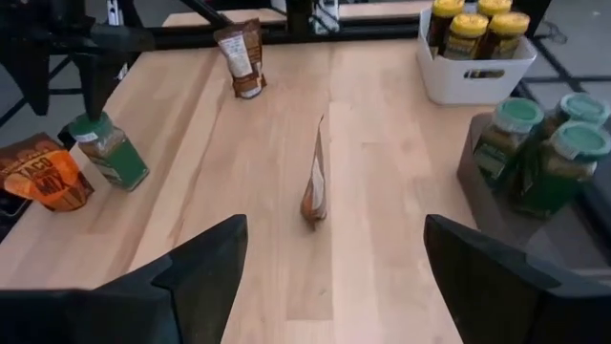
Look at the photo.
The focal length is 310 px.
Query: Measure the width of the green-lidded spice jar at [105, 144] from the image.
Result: Around 2.0 inches, I'd say.
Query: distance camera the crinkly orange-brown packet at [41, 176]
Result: The camera is 14.4 inches from the crinkly orange-brown packet at [41, 176].
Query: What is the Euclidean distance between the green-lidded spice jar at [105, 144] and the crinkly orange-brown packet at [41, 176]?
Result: It's about 3.3 inches.
